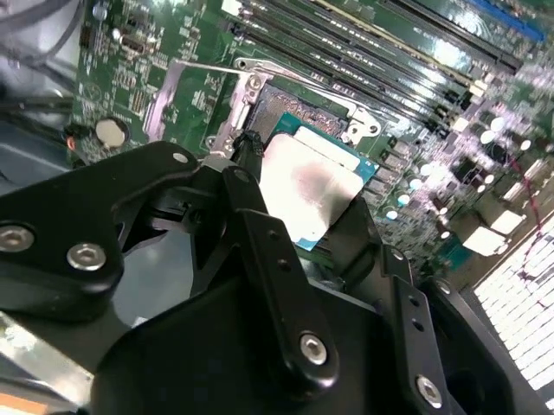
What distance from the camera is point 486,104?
215 millimetres

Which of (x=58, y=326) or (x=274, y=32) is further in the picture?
(x=274, y=32)

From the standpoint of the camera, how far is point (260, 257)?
3.11 inches

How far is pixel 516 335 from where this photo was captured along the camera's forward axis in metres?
0.202

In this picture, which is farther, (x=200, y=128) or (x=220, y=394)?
(x=200, y=128)

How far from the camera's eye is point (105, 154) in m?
0.251

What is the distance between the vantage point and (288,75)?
0.209 meters

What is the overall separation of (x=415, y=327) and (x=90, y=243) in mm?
79

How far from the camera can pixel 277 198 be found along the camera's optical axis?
153mm

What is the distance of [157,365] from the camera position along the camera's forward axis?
56mm

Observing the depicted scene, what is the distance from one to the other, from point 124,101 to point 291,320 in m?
0.215

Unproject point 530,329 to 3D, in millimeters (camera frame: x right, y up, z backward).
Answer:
(147, -72, -196)

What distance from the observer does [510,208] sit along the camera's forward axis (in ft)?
0.737

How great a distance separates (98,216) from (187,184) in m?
0.037

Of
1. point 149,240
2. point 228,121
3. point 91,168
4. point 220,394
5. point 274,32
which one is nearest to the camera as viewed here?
point 220,394

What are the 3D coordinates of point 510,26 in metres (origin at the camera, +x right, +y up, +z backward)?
(0.132, 0.101, -0.191)

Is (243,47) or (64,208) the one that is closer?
(64,208)

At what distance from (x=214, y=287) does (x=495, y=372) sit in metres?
0.076

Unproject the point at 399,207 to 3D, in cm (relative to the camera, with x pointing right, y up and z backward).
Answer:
(9.3, -0.2, -25.7)

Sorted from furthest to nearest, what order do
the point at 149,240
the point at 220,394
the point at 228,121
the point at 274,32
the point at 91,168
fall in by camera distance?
the point at 228,121 → the point at 274,32 → the point at 149,240 → the point at 91,168 → the point at 220,394

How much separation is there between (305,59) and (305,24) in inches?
0.73

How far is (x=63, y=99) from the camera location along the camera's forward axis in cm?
24.4

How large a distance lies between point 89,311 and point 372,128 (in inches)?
8.10
